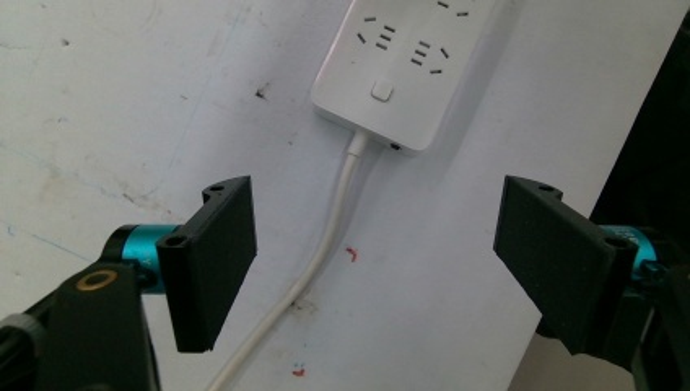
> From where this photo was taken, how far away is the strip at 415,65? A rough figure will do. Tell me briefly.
The strip at 415,65 sits 23 cm from the camera.
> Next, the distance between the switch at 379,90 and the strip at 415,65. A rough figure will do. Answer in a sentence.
The strip at 415,65 lies at a distance from the switch at 379,90 of about 3 cm.
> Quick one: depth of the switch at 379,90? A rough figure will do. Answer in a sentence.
The distance between the camera and the switch at 379,90 comes out to 23 cm.
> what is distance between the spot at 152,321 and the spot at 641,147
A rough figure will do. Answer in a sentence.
Taking depth into account, the spot at 152,321 and the spot at 641,147 are 39 cm apart.
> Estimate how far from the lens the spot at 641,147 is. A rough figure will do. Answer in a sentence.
In camera coordinates, the spot at 641,147 has a depth of 26 cm.
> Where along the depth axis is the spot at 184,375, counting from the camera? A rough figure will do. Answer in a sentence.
The camera is separated from the spot at 184,375 by 26 cm.
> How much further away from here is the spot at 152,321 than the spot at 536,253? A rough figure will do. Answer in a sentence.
The spot at 152,321 sits deeper in the scene than the spot at 536,253, by 17 cm.
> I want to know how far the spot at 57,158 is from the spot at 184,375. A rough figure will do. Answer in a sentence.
The distance from the spot at 57,158 to the spot at 184,375 is 19 cm.
